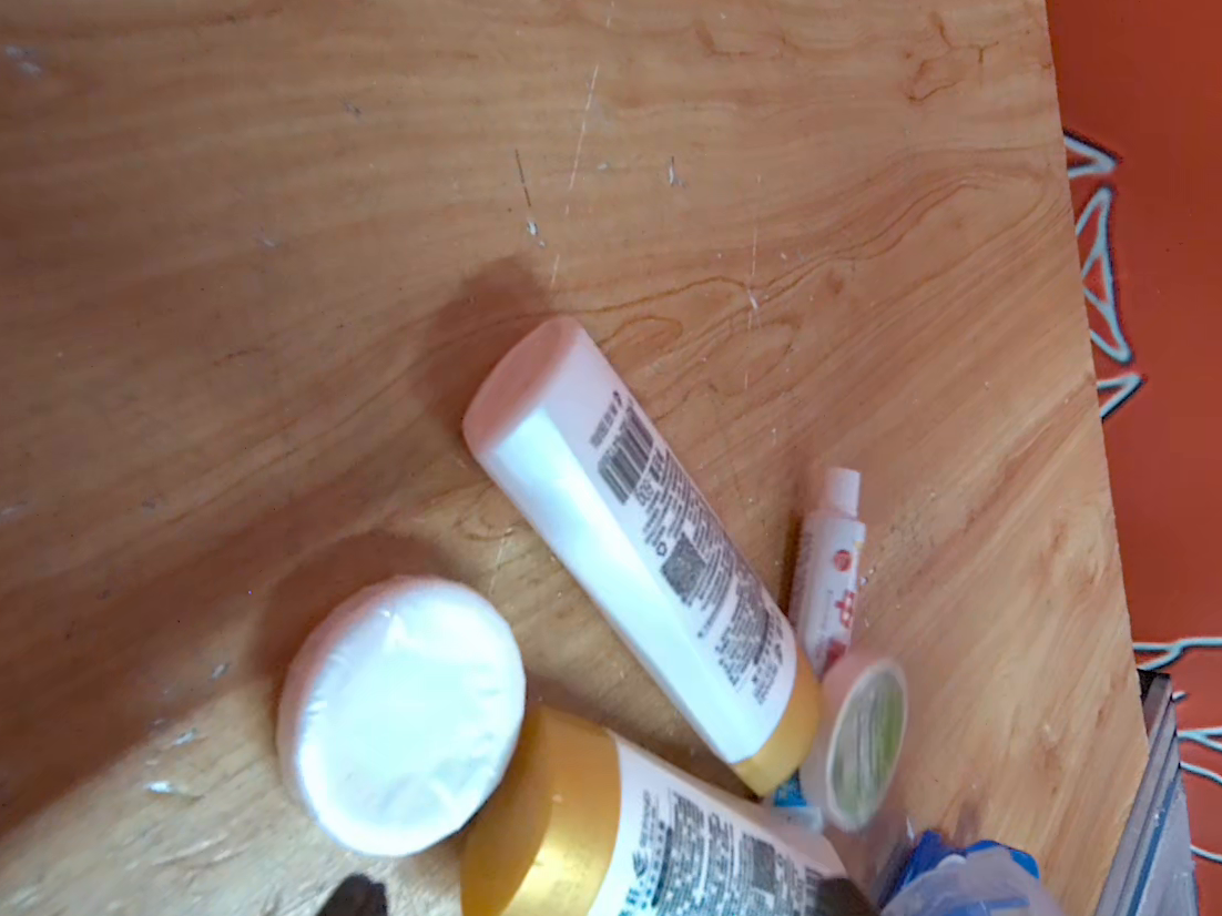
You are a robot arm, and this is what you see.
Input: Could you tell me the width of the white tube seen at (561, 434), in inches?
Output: 1.2 inches
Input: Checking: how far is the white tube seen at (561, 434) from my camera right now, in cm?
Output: 13.9 centimetres
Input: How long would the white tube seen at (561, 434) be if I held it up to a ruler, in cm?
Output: 11.9 centimetres
